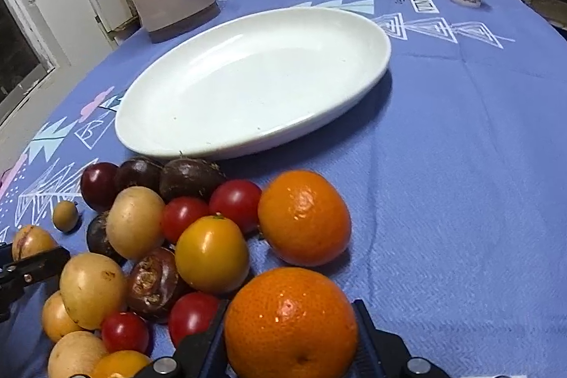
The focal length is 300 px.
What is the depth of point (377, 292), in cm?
13.8
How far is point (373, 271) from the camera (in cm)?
14.4
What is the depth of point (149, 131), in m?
0.244
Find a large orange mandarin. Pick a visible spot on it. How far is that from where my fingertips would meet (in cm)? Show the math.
Where the fingertips would meet: at (293, 317), depth ≈ 12.9 cm
Large orange mandarin: at (290, 330), depth ≈ 9.1 cm
Ahead = object depth − fingertip depth = 9.1 − 12.9 = -3.8 cm
Right of the fingertips ≈ -0.1 cm
Down from the fingertips ≈ -0.6 cm
Straight-line distance = √(ahead² + right² + down²) = √((-3.8)² + (-0.1)² + (-0.6)²) = 3.8 cm
